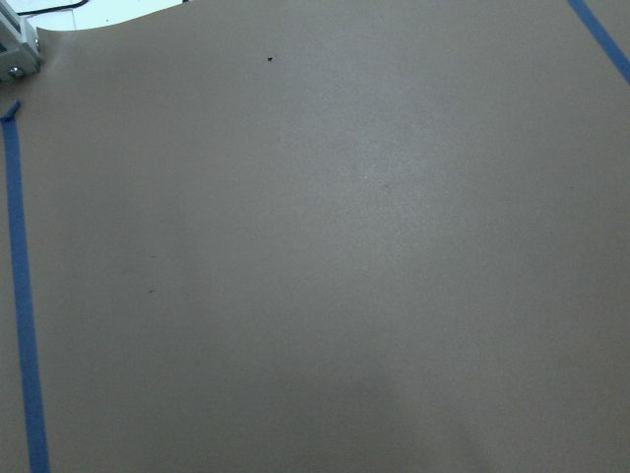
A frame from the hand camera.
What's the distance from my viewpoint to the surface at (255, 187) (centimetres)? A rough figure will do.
28
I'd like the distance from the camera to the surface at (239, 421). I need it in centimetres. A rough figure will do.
23
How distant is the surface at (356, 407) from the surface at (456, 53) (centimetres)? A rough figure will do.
24
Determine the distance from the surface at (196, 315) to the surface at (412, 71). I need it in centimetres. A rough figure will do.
21
